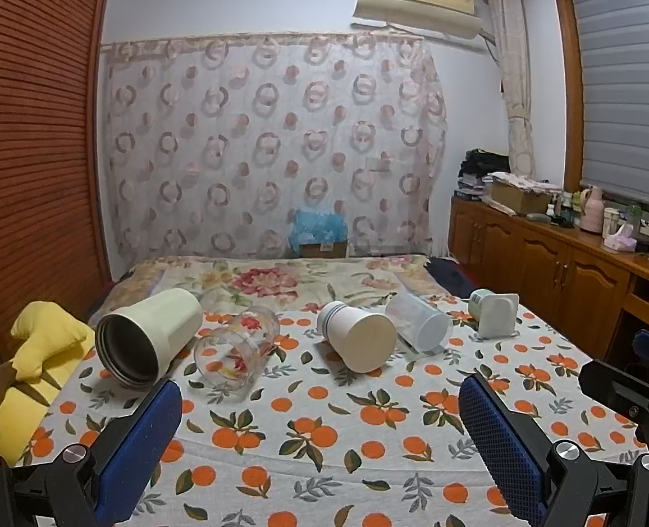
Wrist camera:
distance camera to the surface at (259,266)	1.5 m
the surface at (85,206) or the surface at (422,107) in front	the surface at (85,206)
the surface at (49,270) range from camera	0.8 m
